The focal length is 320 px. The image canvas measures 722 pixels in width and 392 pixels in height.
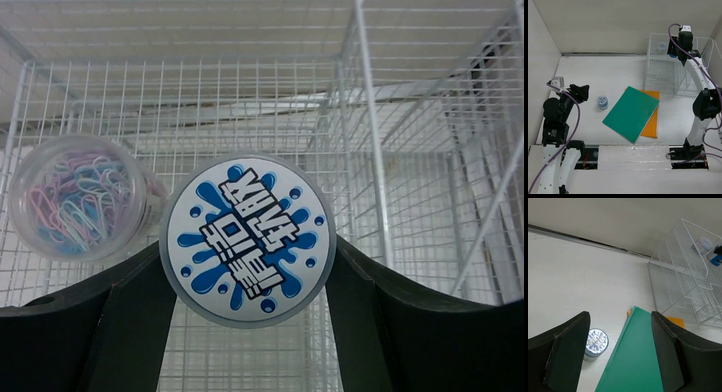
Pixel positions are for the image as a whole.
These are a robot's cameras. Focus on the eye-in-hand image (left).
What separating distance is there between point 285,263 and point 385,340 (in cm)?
4.6

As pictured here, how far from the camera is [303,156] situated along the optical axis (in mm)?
410

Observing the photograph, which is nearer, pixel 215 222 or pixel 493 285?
pixel 215 222

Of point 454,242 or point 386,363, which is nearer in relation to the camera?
point 386,363

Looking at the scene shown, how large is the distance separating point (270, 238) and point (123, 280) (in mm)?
48

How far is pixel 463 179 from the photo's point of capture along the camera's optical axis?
405mm

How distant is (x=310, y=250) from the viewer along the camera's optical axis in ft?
0.371

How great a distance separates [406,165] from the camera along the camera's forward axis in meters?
0.412

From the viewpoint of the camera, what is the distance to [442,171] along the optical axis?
0.409m

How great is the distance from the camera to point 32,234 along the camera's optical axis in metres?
0.147

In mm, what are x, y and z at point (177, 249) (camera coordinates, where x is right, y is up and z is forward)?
(-30, -18, 112)

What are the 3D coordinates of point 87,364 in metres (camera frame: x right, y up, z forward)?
(-0.038, -0.036, 0.069)

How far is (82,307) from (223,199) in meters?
0.056

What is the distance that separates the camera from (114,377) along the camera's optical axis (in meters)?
0.081

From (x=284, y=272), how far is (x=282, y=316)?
15 mm

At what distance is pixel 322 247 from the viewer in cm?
11.3

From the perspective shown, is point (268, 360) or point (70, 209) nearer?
point (70, 209)
